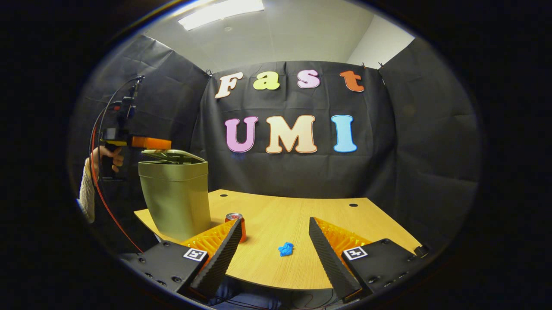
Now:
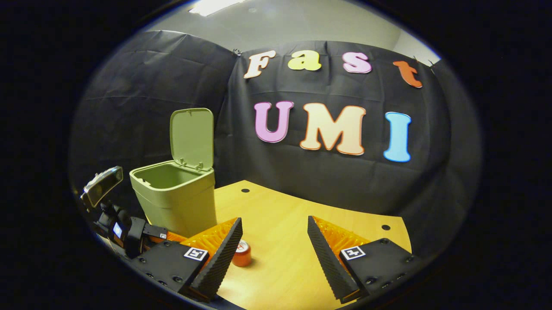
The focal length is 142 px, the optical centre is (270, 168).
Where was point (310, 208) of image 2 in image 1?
[282, 202]
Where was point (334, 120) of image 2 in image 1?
[291, 128]
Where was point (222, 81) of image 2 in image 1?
[196, 101]
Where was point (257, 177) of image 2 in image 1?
[231, 183]
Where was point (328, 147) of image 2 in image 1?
[288, 149]
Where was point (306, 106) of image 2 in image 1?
[268, 120]
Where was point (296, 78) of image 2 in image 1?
[259, 96]
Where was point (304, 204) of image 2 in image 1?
[277, 200]
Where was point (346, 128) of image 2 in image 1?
[301, 133]
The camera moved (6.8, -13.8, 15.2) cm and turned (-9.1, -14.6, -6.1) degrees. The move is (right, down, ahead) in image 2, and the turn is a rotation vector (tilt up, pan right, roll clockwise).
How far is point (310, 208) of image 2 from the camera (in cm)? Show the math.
Same point in image 1: (282, 202)
Lens distortion: too large to triangulate
Depth: about 71.9 cm
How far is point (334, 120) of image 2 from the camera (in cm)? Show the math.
Same point in image 1: (291, 128)
Lens distortion: too large to triangulate
Depth: about 69.1 cm
